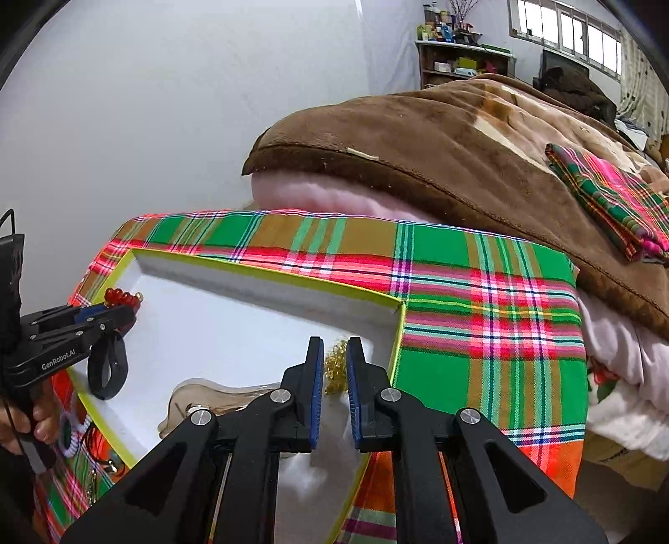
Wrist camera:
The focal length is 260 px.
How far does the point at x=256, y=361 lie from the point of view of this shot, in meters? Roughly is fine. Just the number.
0.15
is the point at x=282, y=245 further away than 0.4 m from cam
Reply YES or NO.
NO
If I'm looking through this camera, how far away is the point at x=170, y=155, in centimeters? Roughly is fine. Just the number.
67
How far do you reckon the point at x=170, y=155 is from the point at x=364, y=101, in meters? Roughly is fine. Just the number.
0.70
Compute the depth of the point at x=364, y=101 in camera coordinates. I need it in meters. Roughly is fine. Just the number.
0.35
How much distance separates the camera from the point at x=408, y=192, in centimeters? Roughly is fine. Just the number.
25
